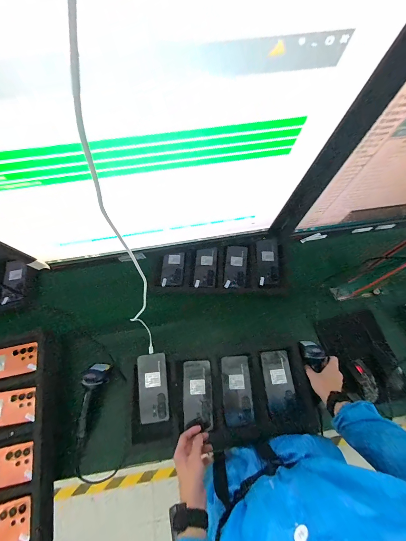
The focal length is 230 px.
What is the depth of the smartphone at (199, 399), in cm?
61.7
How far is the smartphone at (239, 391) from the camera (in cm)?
62.1
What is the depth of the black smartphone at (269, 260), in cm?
81.9
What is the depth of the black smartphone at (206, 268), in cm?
82.6
